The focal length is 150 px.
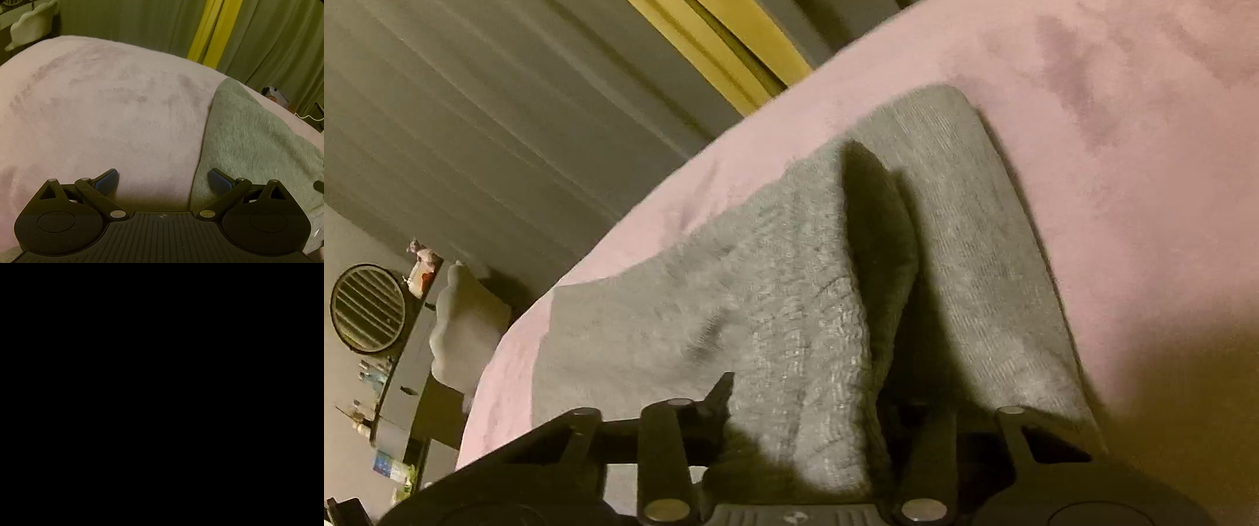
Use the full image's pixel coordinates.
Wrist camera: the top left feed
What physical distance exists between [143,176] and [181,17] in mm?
1028

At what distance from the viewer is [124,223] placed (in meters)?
0.054

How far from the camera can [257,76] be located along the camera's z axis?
103.7 centimetres

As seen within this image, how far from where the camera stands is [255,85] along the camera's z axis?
1.096 meters

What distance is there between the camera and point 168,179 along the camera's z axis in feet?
0.585

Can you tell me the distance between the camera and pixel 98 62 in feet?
0.955

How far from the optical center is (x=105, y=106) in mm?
219

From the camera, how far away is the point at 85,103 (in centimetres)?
21.2

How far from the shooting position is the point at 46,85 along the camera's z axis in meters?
0.215

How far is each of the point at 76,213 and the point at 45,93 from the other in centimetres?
25.9

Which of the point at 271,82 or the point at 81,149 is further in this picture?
the point at 271,82

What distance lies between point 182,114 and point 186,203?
145 mm

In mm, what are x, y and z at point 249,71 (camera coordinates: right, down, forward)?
(645, -481, 1014)

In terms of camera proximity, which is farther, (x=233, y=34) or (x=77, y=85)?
(x=233, y=34)

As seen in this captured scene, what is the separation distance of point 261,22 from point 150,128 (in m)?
1.156

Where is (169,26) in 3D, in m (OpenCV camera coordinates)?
(0.010, -0.719, 0.844)

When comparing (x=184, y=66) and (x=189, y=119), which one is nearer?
(x=189, y=119)

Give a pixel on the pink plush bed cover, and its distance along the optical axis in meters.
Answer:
(91,121), 0.195 meters
